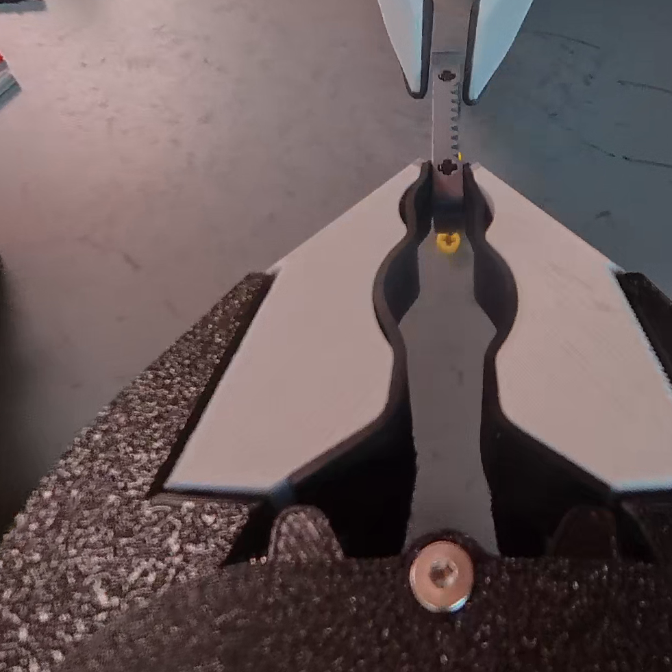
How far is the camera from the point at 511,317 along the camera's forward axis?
0.312 ft

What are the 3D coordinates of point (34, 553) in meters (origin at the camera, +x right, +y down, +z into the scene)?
(-0.029, 0.021, 0.071)

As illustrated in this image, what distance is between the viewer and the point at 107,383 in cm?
17.7

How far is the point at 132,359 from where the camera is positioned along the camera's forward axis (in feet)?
0.58

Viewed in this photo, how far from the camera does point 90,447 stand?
0.268 feet

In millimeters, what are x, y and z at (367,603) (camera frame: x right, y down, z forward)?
(4, 23, 56)

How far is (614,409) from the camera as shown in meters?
0.07

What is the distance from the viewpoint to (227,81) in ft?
0.66

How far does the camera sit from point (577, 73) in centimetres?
19.1

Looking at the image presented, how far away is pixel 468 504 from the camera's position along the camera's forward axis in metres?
0.16

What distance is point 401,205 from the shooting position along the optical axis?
11.5cm
